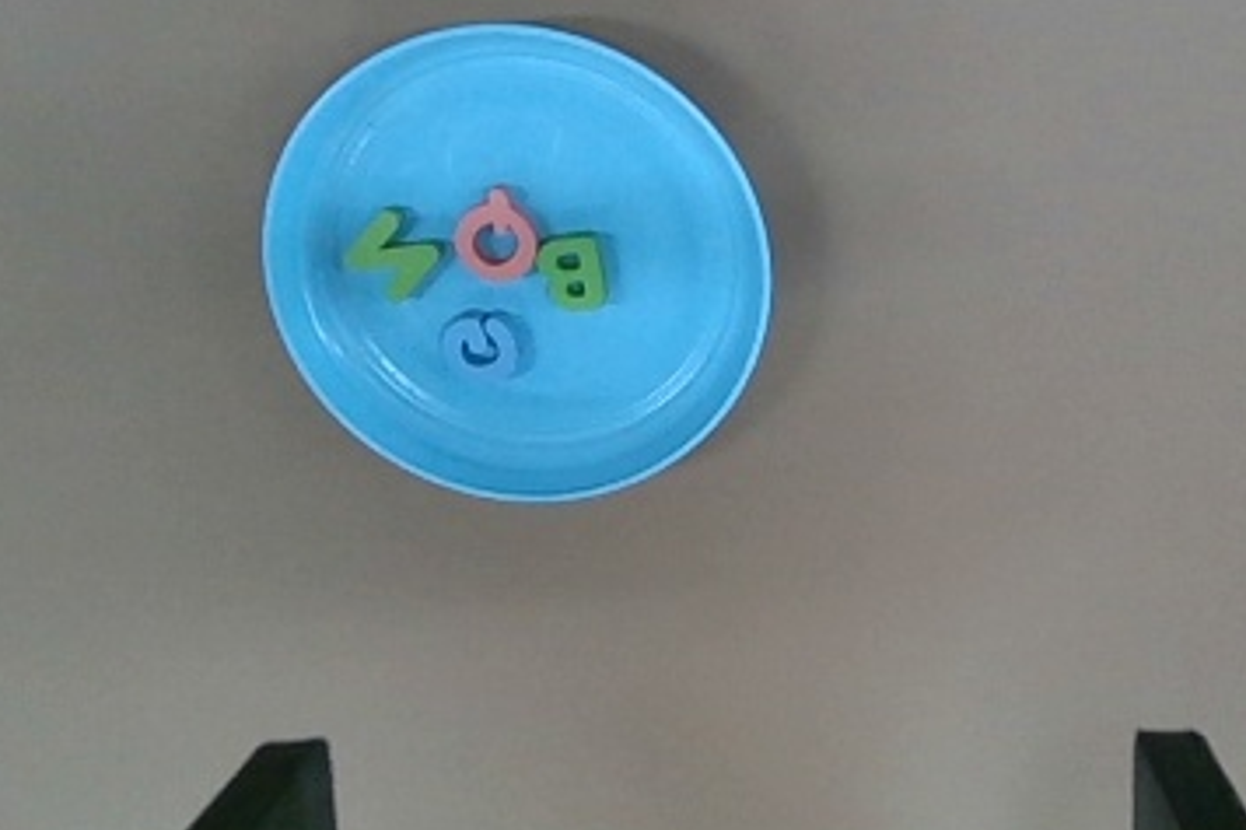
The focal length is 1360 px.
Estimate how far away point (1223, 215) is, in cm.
54.1
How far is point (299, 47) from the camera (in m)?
0.523
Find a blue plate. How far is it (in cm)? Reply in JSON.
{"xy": [561, 379], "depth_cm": 56.5}
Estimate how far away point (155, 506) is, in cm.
59.3
